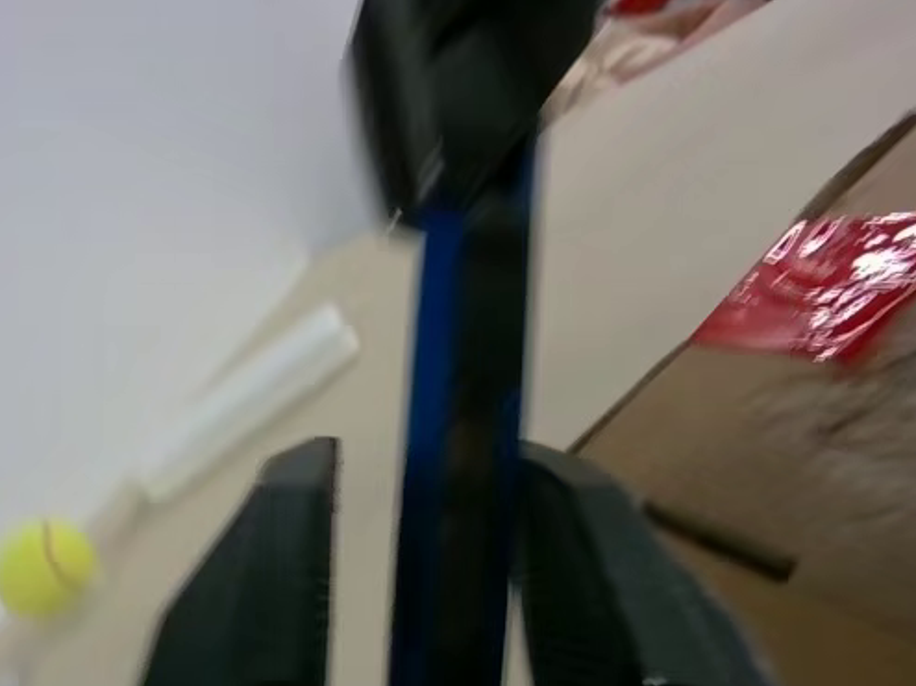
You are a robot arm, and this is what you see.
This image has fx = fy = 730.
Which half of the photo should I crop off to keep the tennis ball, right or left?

right

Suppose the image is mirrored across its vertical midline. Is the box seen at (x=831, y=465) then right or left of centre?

left

